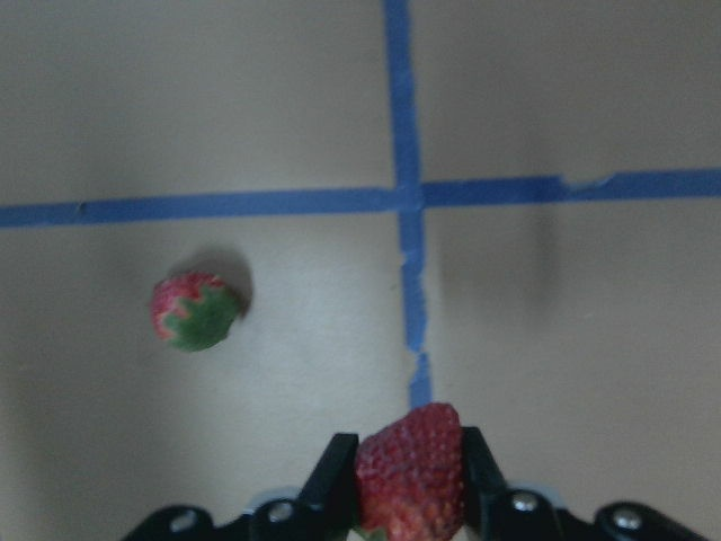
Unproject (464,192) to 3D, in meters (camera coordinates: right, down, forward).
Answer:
(0.037, -0.029, 0.190)

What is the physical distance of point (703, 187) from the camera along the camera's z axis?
176 millimetres

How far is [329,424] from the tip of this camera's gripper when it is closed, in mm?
68

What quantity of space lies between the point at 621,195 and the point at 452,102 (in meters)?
0.067

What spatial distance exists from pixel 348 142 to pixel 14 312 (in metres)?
0.175

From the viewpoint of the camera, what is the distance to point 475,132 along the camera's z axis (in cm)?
18.5

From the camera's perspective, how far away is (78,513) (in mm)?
262

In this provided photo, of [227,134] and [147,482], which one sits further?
[147,482]

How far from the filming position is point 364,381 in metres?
0.216

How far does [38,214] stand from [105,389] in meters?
0.083

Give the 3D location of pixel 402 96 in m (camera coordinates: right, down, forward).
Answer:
(0.015, -0.063, 0.186)

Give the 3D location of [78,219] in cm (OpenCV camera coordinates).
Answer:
(-12.1, -2.3, 22.2)

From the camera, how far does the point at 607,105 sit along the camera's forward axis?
175 millimetres

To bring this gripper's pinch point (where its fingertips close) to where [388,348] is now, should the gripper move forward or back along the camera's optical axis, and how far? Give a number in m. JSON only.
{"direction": "forward", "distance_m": 0.050}

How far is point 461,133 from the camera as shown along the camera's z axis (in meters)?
0.186

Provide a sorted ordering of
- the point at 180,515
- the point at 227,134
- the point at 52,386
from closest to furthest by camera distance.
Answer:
the point at 180,515 < the point at 227,134 < the point at 52,386

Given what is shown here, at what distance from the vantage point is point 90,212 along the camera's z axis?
0.220 metres

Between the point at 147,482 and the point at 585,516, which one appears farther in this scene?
the point at 147,482

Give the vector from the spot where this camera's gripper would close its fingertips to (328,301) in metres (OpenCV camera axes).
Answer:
(-0.026, -0.046, 0.050)

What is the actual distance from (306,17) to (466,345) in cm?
13.5

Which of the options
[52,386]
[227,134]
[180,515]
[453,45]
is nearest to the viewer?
[180,515]

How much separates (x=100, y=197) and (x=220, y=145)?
0.059 meters

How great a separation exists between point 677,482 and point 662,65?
155 millimetres

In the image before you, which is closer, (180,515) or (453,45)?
(180,515)

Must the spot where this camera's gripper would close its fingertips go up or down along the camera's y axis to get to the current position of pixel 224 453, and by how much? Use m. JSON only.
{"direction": "down", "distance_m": 0.024}

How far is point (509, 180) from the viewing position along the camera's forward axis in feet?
0.612

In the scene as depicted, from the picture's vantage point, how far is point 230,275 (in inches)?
8.47
